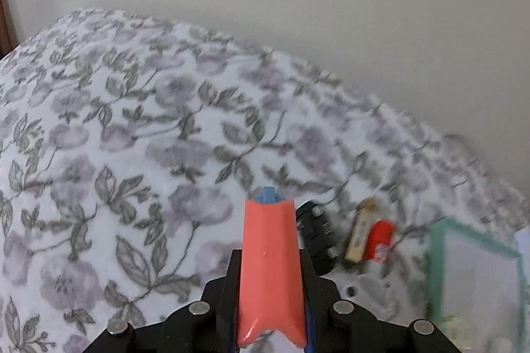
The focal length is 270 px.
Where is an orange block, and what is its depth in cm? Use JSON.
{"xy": [271, 301], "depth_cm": 7.6}
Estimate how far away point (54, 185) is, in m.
0.238
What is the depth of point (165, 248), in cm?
23.8
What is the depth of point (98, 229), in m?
0.230
